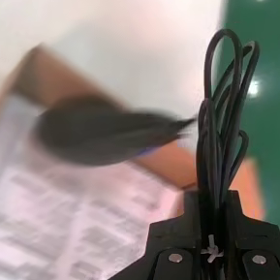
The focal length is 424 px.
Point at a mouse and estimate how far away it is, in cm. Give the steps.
Pixel: (99, 131)
Edge pixels: (104, 165), (119, 105)
Span in the image = sqrt((119 - 104)**2 + (165 - 105)**2) = 62 px
Physical span ~ 4.4 cm
Depth = focal length * physical span / span in the image = 424 * 4.4 / 62 = 30.1 cm
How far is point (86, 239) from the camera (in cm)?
31.0
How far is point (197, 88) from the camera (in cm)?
43.6
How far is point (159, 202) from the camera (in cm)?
36.0
